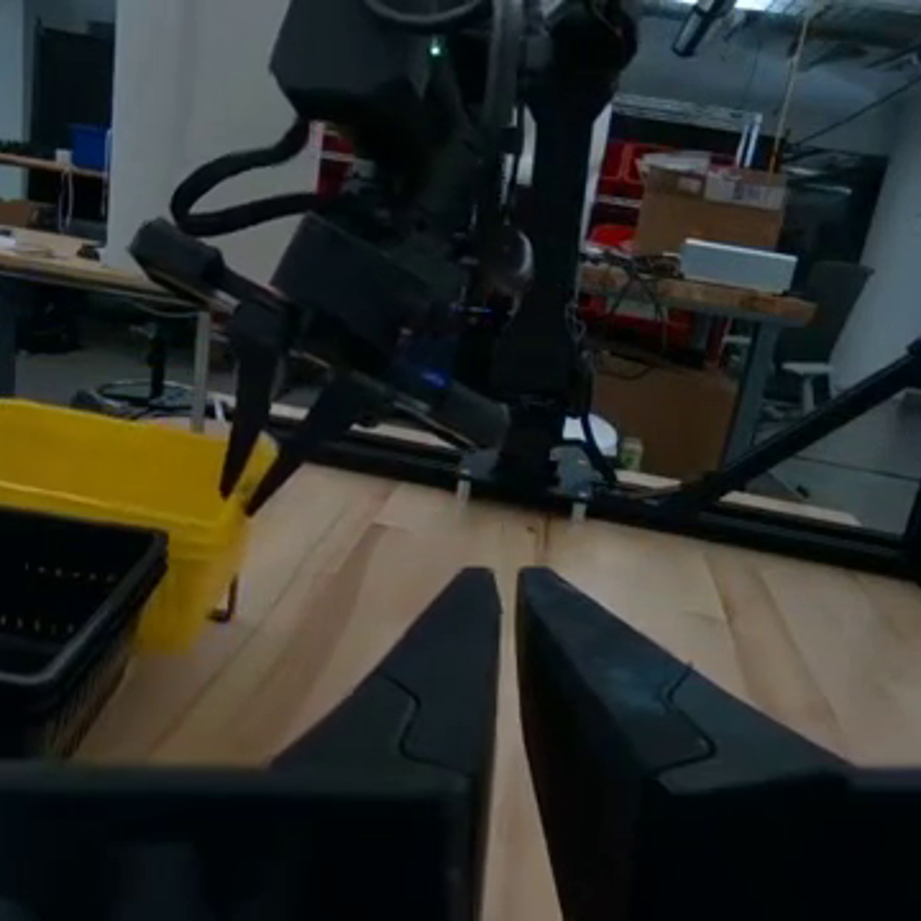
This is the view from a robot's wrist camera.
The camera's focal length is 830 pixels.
Question: Sideways distance, fingertips to the yellow basket at pixel <131, 474>?
Answer: Left 19.1 cm.

Question: Figure out the distance from the fingertips to the black slatted basket at pixel <21, 587>.
Answer: 28.3 cm.

Question: gripper pushed 80 cm where it points... still short of the yellow basket at pixel <131, 474>? Write 1 for yes and 0 for no.
Answer: 0

